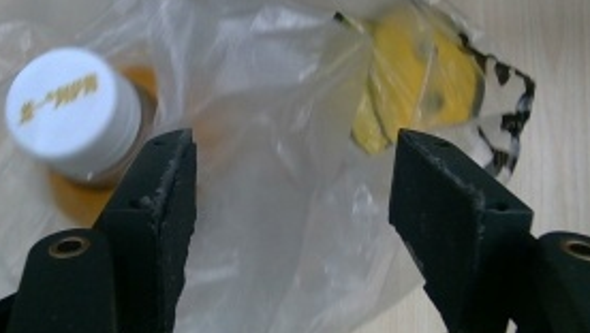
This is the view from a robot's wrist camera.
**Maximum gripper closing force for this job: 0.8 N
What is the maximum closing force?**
0.8 N

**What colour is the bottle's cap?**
The bottle's cap is white.

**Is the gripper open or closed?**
The gripper is open.

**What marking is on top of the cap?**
Gold-coloured printed lettering

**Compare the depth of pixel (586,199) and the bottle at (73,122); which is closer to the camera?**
the bottle at (73,122)

